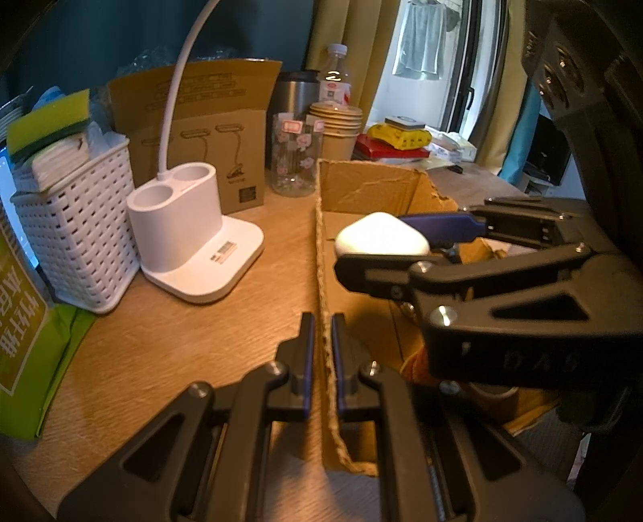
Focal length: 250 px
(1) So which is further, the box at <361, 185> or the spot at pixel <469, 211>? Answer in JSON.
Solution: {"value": "box at <361, 185>"}
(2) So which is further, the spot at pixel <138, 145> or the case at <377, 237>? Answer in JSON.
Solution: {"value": "spot at pixel <138, 145>"}
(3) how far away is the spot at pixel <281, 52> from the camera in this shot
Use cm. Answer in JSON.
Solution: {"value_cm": 27.0}
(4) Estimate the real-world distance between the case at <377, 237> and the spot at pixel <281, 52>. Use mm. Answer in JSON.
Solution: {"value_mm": 346}
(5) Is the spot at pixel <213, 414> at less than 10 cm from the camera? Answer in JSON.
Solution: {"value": true}
